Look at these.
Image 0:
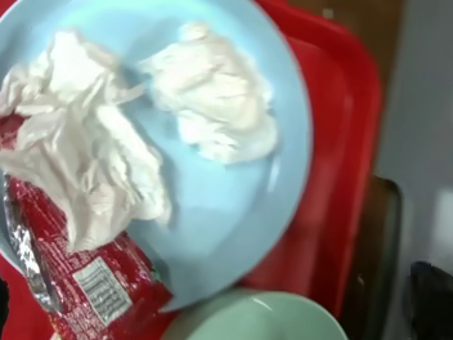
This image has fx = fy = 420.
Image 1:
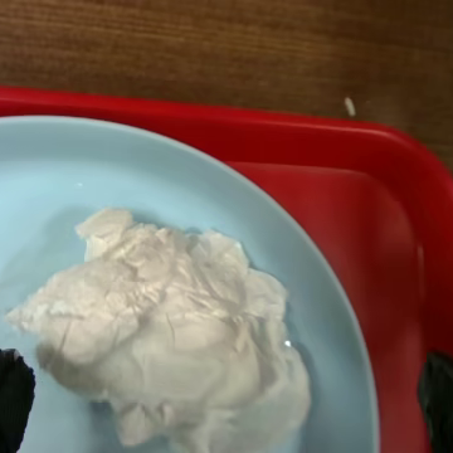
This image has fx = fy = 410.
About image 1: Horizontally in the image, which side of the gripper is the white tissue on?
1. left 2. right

1

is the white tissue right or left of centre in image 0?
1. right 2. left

2

